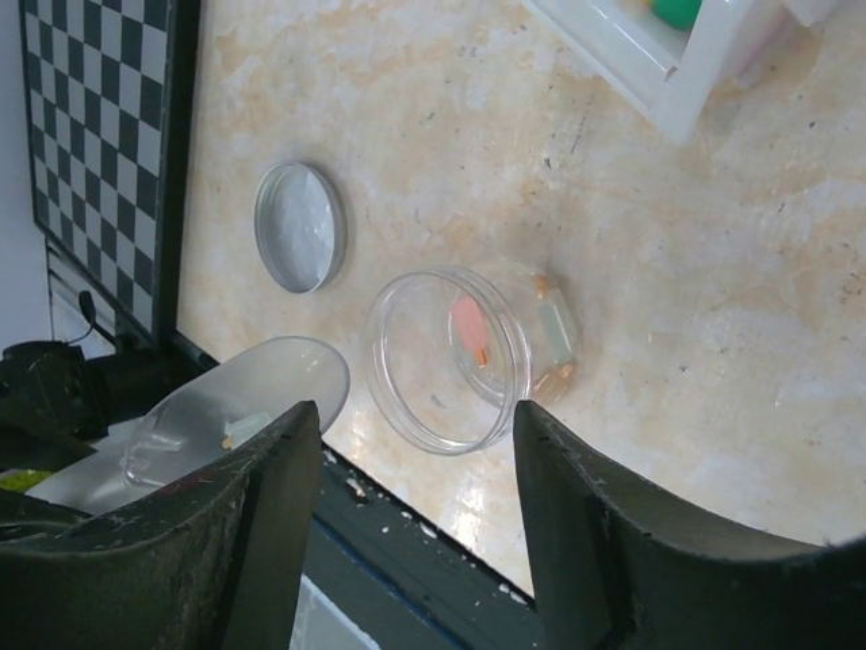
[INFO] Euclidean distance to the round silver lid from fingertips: 0.267 m
